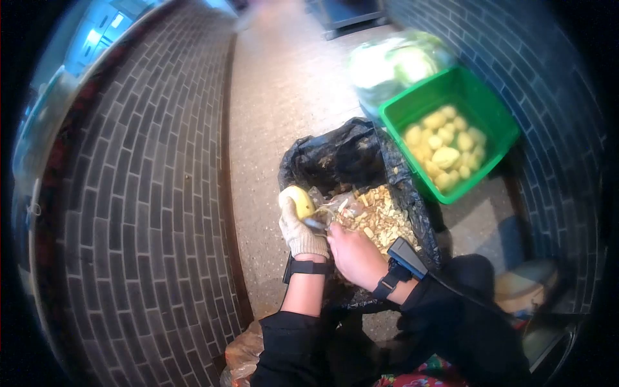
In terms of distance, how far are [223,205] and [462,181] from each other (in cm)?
110.9

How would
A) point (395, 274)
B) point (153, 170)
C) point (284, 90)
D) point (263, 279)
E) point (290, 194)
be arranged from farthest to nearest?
point (284, 90) > point (263, 279) > point (153, 170) > point (290, 194) > point (395, 274)

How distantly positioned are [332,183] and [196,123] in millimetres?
834

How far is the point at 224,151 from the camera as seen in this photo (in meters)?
1.12

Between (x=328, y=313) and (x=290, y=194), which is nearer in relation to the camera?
(x=290, y=194)

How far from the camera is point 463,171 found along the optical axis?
0.61 meters

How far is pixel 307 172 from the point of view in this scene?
68.7 cm

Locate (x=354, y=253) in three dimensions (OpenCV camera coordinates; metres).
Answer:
(0.065, 0.088, 0.291)

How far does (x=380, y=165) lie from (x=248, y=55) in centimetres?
168.4

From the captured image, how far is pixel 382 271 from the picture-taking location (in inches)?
10.85

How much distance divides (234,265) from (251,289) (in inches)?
6.12

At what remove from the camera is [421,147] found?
684 millimetres

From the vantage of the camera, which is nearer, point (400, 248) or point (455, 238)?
point (400, 248)

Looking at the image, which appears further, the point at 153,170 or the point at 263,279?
the point at 263,279

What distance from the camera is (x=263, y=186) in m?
1.03

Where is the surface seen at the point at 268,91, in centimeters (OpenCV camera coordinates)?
(-29.9, -72.1, 120.5)

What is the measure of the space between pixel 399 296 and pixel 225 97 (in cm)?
163.0

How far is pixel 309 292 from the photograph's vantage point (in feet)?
1.03

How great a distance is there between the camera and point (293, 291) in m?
0.31

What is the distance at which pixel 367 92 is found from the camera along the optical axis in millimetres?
721

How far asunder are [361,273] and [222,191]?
35.82 inches

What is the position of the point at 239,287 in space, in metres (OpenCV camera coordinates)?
(-0.368, 0.463, 0.877)

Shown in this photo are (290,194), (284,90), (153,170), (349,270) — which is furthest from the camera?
(284,90)
